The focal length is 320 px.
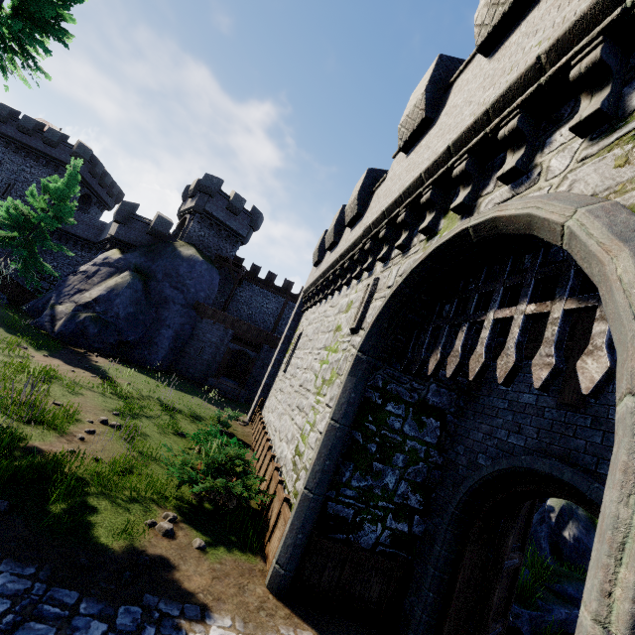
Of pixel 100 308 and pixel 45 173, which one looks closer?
pixel 100 308

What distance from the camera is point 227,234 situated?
103ft

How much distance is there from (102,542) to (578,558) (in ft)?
55.6

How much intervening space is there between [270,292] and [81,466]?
27609mm

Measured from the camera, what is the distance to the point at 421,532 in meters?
6.56

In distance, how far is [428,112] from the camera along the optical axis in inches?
295

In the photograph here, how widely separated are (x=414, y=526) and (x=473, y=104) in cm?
810

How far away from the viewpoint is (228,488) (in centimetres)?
750

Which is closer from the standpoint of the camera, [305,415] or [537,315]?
[537,315]

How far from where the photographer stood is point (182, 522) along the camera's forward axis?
660 cm

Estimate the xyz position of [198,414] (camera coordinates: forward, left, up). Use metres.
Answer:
(15.29, 5.71, -4.66)

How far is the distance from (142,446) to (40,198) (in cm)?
2420

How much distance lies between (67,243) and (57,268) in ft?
9.88

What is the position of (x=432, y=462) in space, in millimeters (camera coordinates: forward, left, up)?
(6773, -2445, -3101)

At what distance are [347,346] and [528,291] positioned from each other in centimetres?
456

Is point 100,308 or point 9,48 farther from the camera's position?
point 100,308

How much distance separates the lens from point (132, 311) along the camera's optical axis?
22109mm

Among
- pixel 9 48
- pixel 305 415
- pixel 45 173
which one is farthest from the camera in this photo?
pixel 45 173

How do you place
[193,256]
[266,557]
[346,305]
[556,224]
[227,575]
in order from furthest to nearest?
[193,256]
[346,305]
[266,557]
[227,575]
[556,224]

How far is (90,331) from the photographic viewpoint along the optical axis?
20188mm

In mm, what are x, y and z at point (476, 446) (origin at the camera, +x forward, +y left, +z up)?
(6223, -3121, -2538)

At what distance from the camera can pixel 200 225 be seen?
97.7 feet

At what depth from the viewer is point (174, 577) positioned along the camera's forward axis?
5070 millimetres
